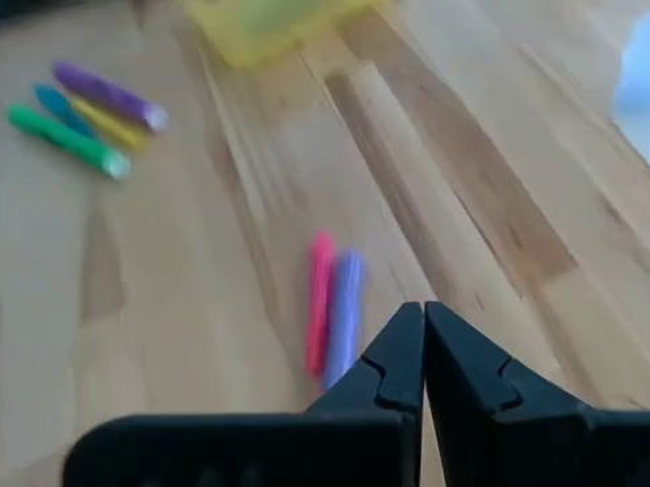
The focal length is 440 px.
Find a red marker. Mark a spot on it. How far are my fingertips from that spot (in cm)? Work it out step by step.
Where the fingertips would meet: at (428, 317), depth ≈ 10.9 cm
Red marker: at (324, 245), depth ≈ 28.0 cm
Ahead = object depth - fingertip depth = 28.0 - 10.9 = 17.1 cm
Right of the fingertips ≈ -5.0 cm
Down from the fingertips ≈ -1.7 cm
Straight-line distance = sqrt(ahead^2 + right^2 + down^2) = sqrt(17.1^2 + (-5.0)^2 + (-1.7)^2) = 17.9 cm
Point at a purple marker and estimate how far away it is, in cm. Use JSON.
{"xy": [98, 89], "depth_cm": 36.5}
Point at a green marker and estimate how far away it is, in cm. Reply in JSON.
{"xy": [95, 153], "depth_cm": 32.3}
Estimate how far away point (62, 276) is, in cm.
29.6
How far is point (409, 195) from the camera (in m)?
0.300
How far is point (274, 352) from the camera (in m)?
0.259
